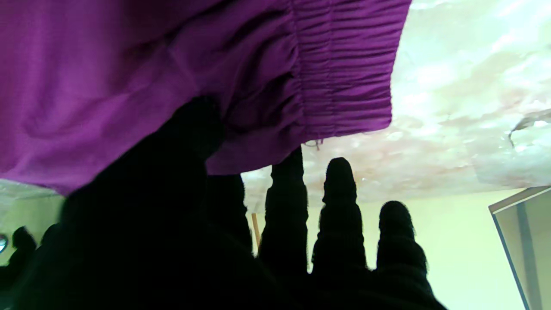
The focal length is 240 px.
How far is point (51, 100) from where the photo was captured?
0.139 metres

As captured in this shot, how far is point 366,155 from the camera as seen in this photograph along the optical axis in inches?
8.92

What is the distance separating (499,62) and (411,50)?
0.050m

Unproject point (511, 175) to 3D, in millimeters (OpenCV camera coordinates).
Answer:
(266, 28, 263)

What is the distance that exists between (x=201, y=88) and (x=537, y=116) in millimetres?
223

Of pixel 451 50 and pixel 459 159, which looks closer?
pixel 451 50

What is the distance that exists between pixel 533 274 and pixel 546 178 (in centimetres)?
12.1

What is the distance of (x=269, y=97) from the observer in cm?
12.8

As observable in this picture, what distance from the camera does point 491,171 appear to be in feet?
0.821

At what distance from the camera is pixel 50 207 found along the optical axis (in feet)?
1.201

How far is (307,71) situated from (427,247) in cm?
35.6

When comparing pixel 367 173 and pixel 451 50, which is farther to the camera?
pixel 367 173

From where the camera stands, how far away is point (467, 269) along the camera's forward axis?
0.316m

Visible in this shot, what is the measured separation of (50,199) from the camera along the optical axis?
36.9 centimetres

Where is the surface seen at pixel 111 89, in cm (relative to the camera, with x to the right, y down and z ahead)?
(-9.4, -3.5, 13.1)

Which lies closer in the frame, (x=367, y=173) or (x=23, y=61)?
(x=23, y=61)

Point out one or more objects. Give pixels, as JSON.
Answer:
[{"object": "gathered waistband", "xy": [344, 86]}]

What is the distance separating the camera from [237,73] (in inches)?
4.64
